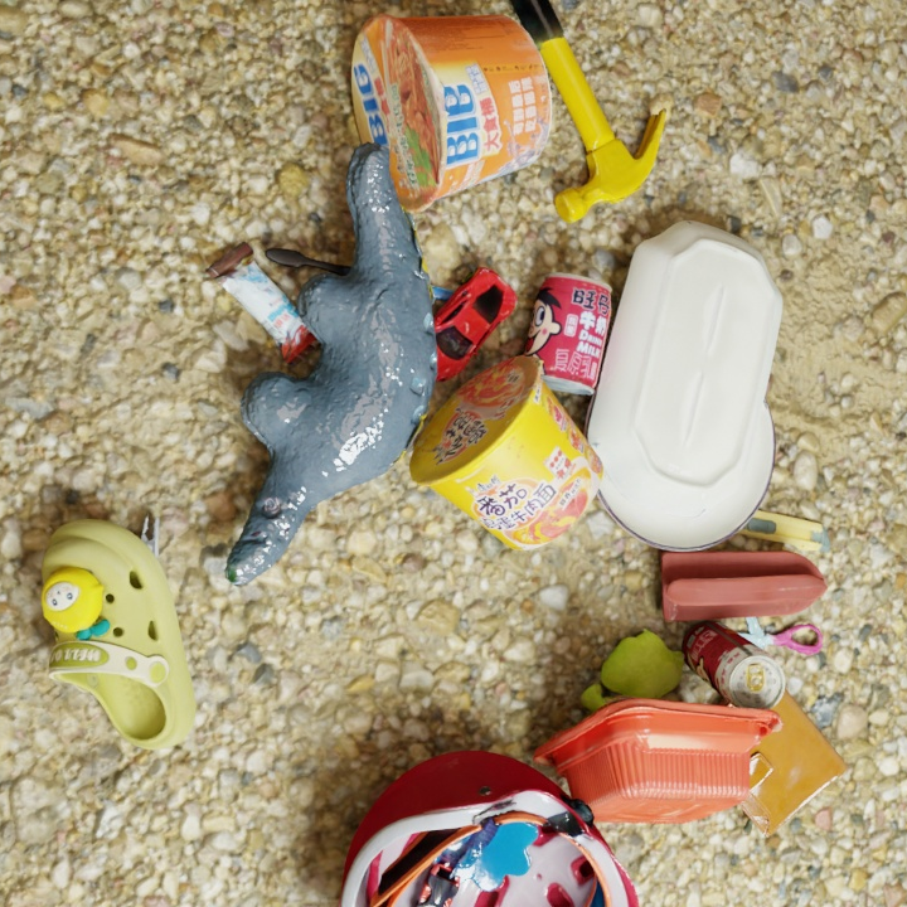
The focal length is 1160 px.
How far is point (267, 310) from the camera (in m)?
0.918
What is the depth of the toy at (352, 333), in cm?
91.5
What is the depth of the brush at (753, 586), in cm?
104.1
